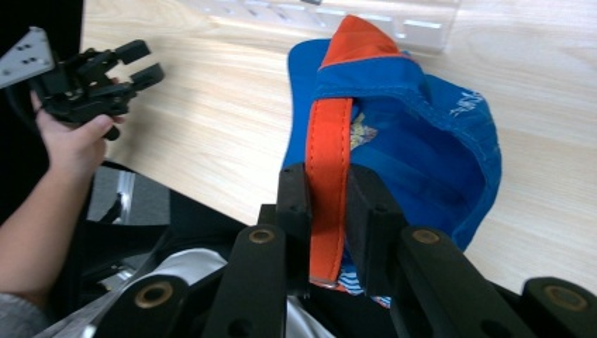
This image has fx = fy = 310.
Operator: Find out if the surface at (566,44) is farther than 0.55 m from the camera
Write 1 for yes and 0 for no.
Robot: 0
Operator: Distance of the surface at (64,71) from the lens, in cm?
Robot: Approx. 33.3 cm
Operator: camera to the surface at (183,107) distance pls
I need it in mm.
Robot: Approx. 433 mm
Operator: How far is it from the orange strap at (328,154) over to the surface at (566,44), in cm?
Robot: Approx. 25.7 cm
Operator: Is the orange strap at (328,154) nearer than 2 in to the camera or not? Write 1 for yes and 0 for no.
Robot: 0
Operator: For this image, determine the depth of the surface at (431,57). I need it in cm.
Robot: Approx. 28.7 cm
